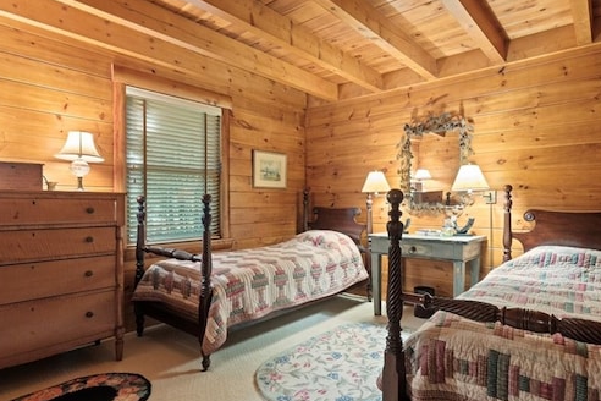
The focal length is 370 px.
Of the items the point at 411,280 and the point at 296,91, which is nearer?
the point at 411,280

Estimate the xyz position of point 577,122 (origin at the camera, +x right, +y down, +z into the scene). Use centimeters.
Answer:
(235, -66, 297)

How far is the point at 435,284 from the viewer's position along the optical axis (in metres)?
3.83

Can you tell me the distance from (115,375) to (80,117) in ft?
6.68

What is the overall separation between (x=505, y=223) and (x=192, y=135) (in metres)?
3.15

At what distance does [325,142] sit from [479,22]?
2438 millimetres

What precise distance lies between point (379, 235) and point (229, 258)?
1.49 metres

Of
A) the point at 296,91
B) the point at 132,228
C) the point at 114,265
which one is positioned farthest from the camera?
the point at 296,91

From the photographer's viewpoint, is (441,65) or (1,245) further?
(441,65)

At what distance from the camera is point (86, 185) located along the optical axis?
3150 mm

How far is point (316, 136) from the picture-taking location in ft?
16.1

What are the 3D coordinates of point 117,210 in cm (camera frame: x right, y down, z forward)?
(-126, 7, 264)

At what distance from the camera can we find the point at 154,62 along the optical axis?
11.4ft

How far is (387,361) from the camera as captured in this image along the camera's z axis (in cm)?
151

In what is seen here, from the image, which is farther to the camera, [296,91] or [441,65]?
[296,91]

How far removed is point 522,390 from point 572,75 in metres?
2.96

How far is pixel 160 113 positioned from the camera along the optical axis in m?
3.65

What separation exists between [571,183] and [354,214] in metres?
2.17

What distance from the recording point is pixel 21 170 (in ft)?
8.22

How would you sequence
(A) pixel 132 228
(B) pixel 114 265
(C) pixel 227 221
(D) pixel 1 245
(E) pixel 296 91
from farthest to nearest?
(E) pixel 296 91 → (C) pixel 227 221 → (A) pixel 132 228 → (B) pixel 114 265 → (D) pixel 1 245

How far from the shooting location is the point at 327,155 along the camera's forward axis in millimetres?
4768

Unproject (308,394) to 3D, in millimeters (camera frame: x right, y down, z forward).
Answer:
(54, 1146, 2173)

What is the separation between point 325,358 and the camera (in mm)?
2646
